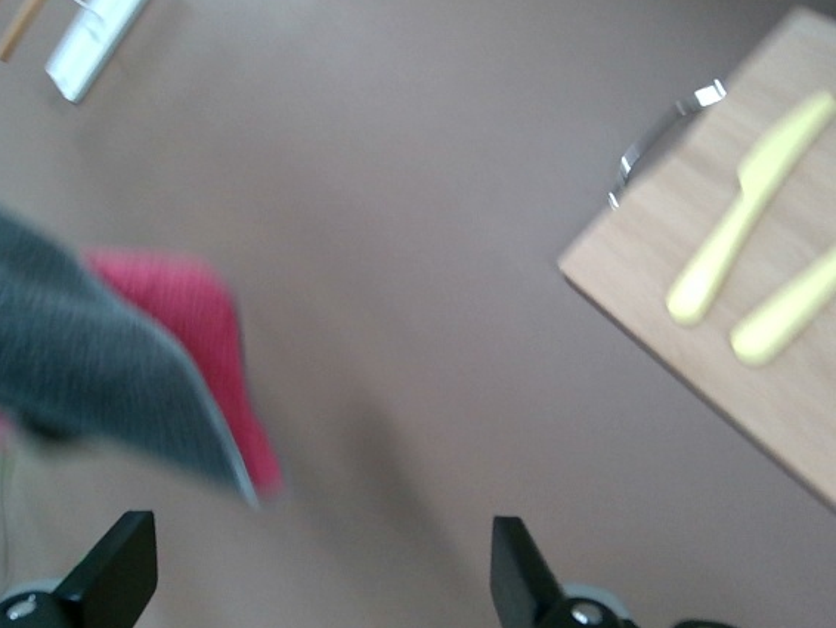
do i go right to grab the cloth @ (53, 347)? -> No.
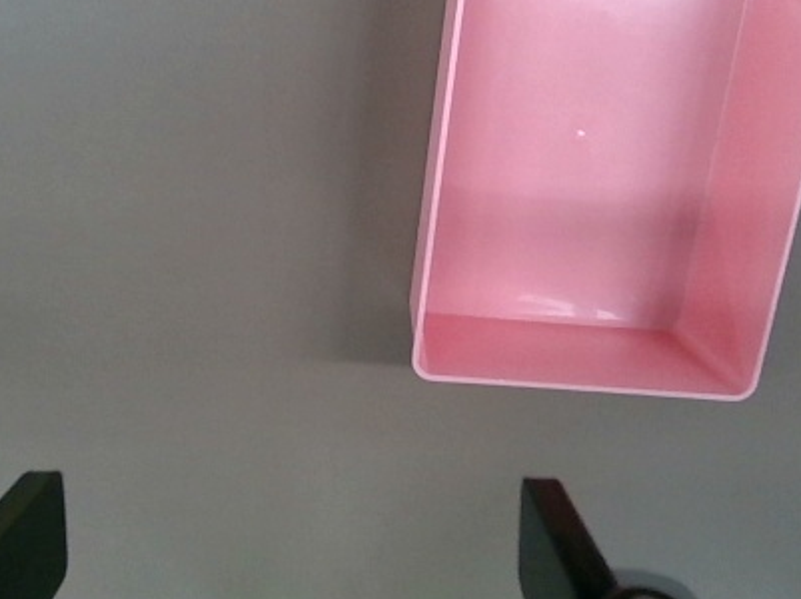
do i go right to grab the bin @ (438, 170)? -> Yes.
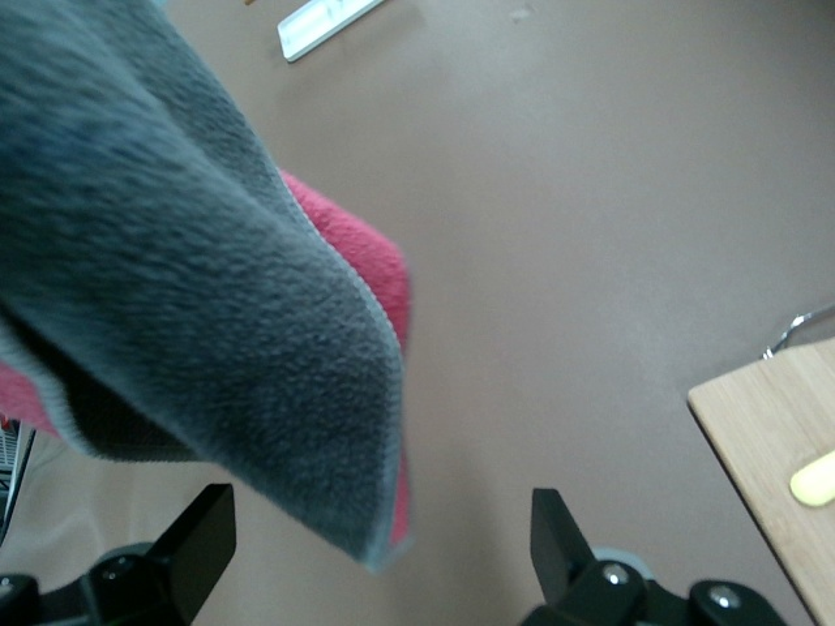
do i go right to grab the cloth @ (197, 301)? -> No.
